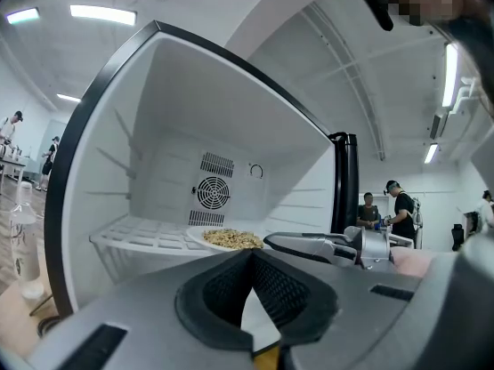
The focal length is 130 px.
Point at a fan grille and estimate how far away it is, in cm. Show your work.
Position in the image: (213, 193)
Edges: (213, 176), (213, 209)
Size in the image = 209 - 176 = 33 px
Actual size ≈ 8.1 cm
Distance = focal length * actual size / size in the image = 130 * 8.1 / 33 = 31.9 cm
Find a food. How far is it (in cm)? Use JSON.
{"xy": [234, 240], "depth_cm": 17.1}
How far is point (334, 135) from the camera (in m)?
0.269
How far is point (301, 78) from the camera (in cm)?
203.6
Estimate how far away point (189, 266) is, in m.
0.074
